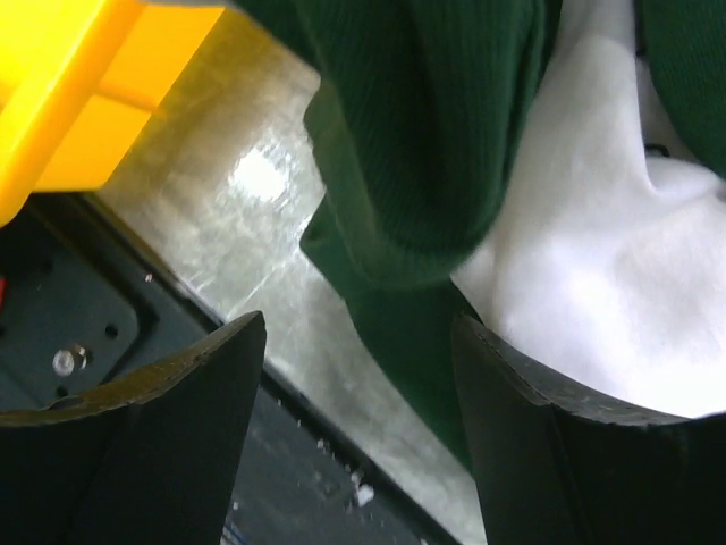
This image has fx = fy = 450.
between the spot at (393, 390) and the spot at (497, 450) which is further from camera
spot at (393, 390)
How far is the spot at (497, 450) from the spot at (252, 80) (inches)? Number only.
6.2
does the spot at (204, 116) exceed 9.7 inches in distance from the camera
nope
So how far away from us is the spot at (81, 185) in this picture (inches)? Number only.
6.9
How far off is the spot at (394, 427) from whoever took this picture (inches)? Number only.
7.3
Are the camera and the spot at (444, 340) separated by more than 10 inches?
nope
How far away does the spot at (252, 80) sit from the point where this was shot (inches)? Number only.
6.9
